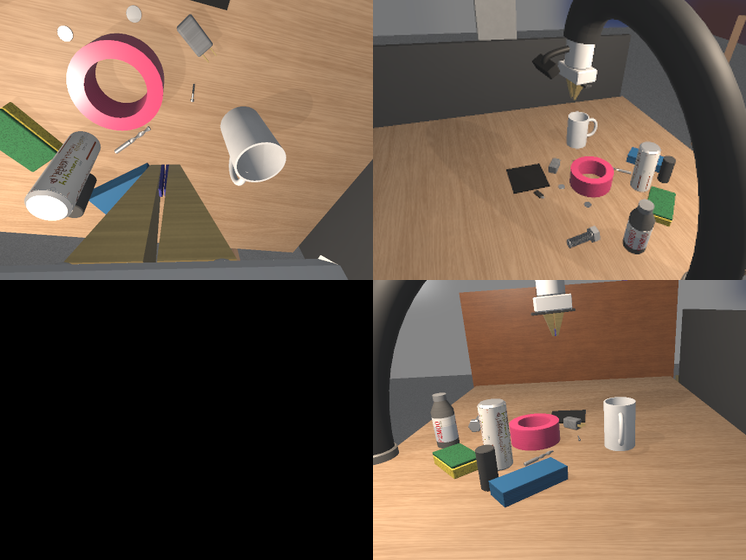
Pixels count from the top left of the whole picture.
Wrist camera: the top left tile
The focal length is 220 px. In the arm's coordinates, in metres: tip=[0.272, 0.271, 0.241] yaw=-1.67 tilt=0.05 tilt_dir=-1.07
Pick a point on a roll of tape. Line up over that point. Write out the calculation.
Roll of tape: at (95, 96)
Spot straight below the gripper: (170, 52)
Gap right in the image ≈ -0.104 m
Gap up in the image ≈ -0.047 m
Image right, in the arm's axes = (cos(yaw), sin(yaw)) = (cos(-1.67), sin(-1.67)) = (-0.099, -0.995)
Image up, in the arm's axes = (-sin(yaw), cos(yaw)) = (0.995, -0.099)
Move = gap right × image right + gap up × image up = -0.104 × (-0.099, -0.995) + (-0.047) × (0.995, -0.099) = (-0.036, 0.108) m
Target = tip + move = (0.272, 0.271) + (-0.036, 0.108) = (0.236, 0.379) m
Distance to move = √((-0.036)² + 0.108²) = 0.114 m
Lined up before the move (within 0.02 m)? 0.114 ≥ 0.02, so no
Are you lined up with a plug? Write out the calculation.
Plug: at (194, 36)
Spot straight below the gripper: (170, 52)
Gap right in the image ≈ 0.031 m
Gap up in the image ≈ 0.024 m
Image right, in the arm's axes = (cos(yaw), sin(yaw)) = (cos(-1.67), sin(-1.67)) = (-0.099, -0.995)
Image up, in the arm's axes = (-sin(yaw), cos(yaw)) = (0.995, -0.099)
Move = gap right × image right + gap up × image up = 0.031 × (-0.099, -0.995) + 0.024 × (0.995, -0.099) = (0.021, -0.033) m
Target = tip + move = (0.272, 0.271) + (0.021, -0.033) = (0.293, 0.238) m
Distance to move = √(0.021² + (-0.033)²) = 0.039 m
Lined up (within 0.02 m)? 0.039 ≥ 0.02, so no
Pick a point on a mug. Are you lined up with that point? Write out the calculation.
Mug: at (245, 136)
Spot straight below the gripper: (170, 52)
Gap right in the image ≈ 0.091 m
Gap up in the image ≈ -0.088 m
Image right, in the arm's axes = (cos(yaw), sin(yaw)) = (cos(-1.67), sin(-1.67)) = (-0.099, -0.995)
Image up, in the arm's axes = (-sin(yaw), cos(yaw)) = (0.995, -0.099)
Move = gap right × image right + gap up × image up = 0.091 × (-0.099, -0.995) + (-0.088) × (0.995, -0.099) = (-0.097, -0.082) m
Target = tip + move = (0.272, 0.271) + (-0.097, -0.082) = (0.175, 0.189) m
Distance to move = √((-0.097)² + (-0.082)²) = 0.127 m
Lined up (within 0.02 m)? 0.127 ≥ 0.02, so no
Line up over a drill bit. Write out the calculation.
Drill bit: at (131, 141)
Spot straight below the gripper: (170, 52)
Gap right in the image ≈ -0.072 m
Gap up in the image ≈ -0.136 m
Image right, in the arm's axes = (cos(yaw), sin(yaw)) = (cos(-1.67), sin(-1.67)) = (-0.099, -0.995)
Image up, in the arm's axes = (-sin(yaw), cos(yaw)) = (0.995, -0.099)
Move = gap right × image right + gap up × image up = -0.072 × (-0.099, -0.995) + (-0.136) × (0.995, -0.099) = (-0.128, 0.085) m
Target = tip + move = (0.272, 0.271) + (-0.128, 0.085) = (0.144, 0.356) m
Distance to move = √((-0.128)² + 0.085²) = 0.154 m
Lined up before the move (within 0.02 m)? 0.154 ≥ 0.02, so no
